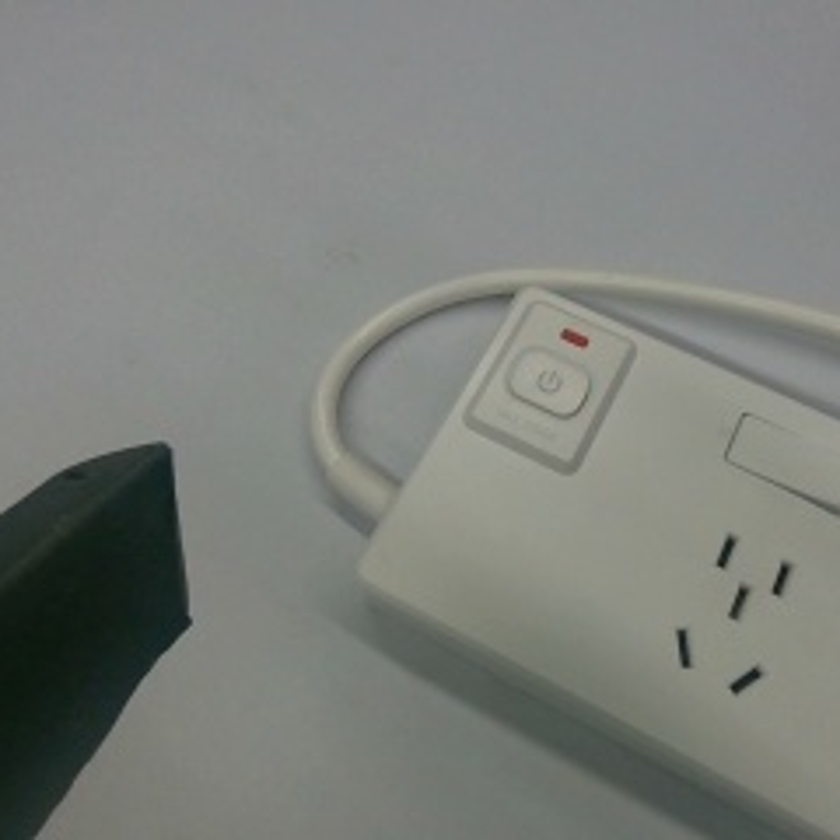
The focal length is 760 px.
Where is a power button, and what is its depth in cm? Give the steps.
Pixel: (547, 383)
Opposite edges: (516, 365), (582, 398)
Size in the image = √((582 − 516)² + (398 − 365)²) = 74 px
Physical size ≈ 1.7 cm
Distance = focal length × physical size / size in the image = 760 × 1.7 / 74 = 17.5 cm
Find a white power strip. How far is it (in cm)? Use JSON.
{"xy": [645, 533], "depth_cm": 16.7}
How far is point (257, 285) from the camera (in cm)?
22.2
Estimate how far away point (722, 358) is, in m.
0.211
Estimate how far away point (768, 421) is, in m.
0.176
